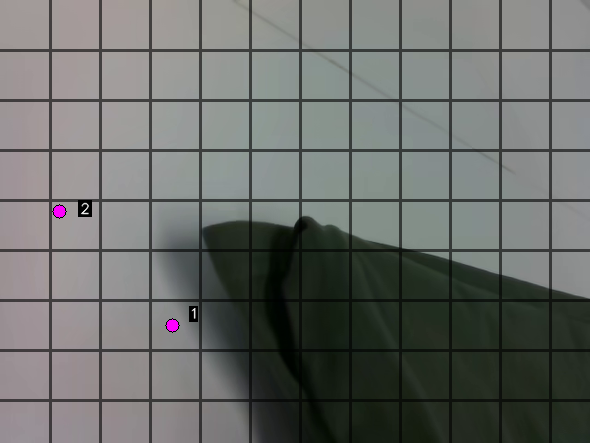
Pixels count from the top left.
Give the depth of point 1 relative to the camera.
I'd say 0.191 metres.
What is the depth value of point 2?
I'd say 0.184 metres.
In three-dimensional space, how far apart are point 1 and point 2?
I'd say 0.053 metres.
